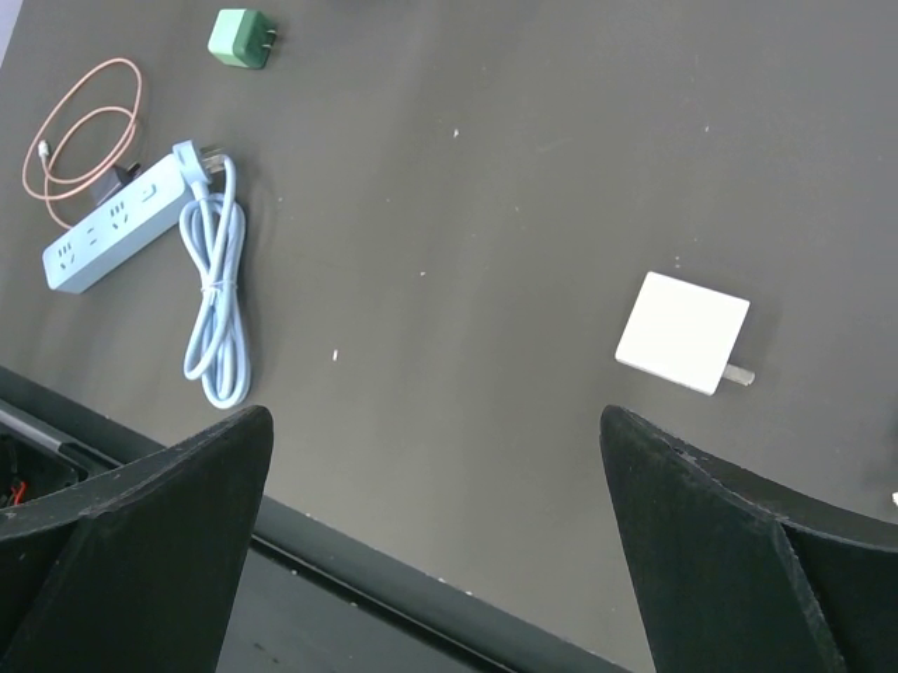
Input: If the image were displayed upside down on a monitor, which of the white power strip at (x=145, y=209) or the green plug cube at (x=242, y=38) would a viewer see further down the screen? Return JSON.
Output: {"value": "the green plug cube"}
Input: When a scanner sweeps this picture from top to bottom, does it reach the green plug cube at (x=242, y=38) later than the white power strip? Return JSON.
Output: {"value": "no"}
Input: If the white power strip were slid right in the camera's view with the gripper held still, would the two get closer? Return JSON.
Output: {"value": "yes"}
